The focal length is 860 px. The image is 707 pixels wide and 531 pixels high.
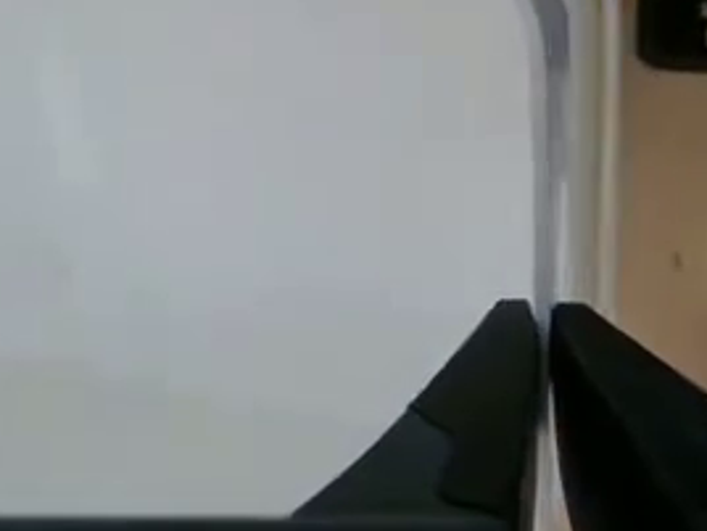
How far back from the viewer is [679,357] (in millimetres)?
287

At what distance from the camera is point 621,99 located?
257 mm

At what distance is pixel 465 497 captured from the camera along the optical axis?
0.061 m

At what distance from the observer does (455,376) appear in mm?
84

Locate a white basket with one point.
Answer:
[96, 220]

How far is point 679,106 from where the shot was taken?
0.257m

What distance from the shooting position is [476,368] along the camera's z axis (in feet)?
0.279

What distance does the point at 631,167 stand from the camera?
0.270m
